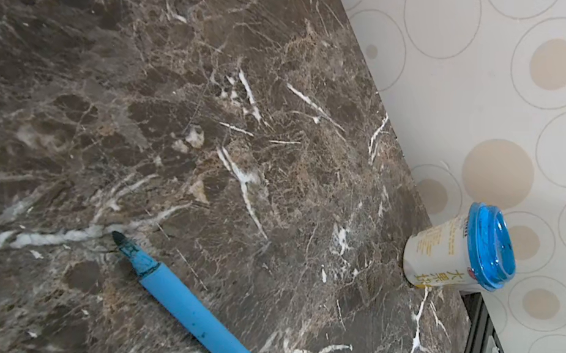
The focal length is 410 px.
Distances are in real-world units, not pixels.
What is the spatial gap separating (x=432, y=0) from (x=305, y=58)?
227 mm

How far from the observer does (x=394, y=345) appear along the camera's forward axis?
0.404 metres

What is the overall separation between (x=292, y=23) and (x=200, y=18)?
11.7 centimetres

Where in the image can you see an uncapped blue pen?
(196, 316)

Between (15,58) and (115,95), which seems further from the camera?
(115,95)

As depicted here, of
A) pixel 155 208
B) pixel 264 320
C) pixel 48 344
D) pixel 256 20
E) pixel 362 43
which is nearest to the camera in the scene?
pixel 48 344

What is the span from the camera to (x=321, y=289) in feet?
1.152

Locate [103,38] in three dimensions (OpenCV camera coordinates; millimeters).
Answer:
(-97, -72, 284)

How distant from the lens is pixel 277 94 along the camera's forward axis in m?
0.384

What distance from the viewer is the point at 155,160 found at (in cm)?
28.1

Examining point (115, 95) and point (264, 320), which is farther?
point (264, 320)

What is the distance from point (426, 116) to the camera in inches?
23.12

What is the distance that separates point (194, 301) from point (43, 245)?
7.3 centimetres

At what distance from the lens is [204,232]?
0.288 meters

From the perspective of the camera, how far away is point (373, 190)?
1.504 ft

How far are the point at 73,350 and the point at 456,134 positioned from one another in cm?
51.5

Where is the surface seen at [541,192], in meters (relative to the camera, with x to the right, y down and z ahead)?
(0.371, 0.018, 0.527)

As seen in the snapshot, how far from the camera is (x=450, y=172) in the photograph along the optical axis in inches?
23.39
